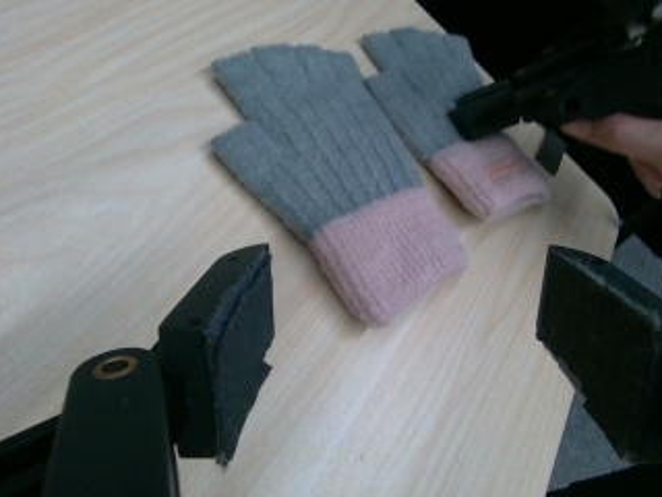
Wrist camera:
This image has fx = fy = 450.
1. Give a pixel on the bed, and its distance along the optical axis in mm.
not found
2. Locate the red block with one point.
no red block in view
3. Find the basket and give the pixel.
basket not found
